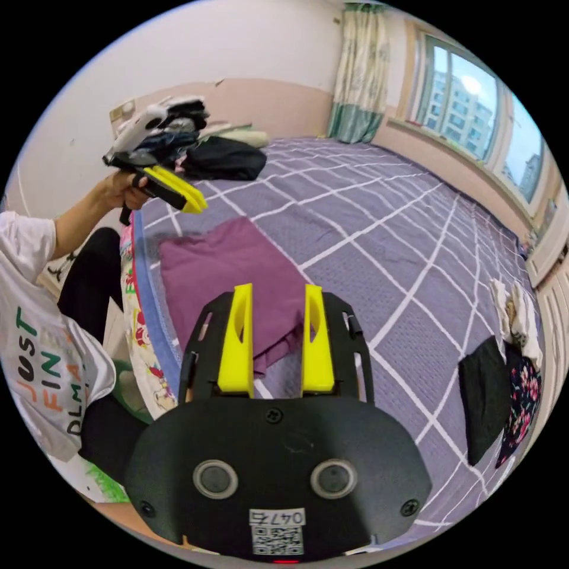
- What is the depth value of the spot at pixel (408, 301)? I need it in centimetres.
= 27.8
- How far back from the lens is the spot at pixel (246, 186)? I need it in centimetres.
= 47.3
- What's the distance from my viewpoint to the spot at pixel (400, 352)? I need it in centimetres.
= 22.4
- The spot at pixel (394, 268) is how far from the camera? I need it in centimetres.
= 32.2
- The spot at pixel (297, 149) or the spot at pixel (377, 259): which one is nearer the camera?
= spot at pixel (377, 259)
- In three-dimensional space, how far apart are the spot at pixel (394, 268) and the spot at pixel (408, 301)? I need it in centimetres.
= 8.2
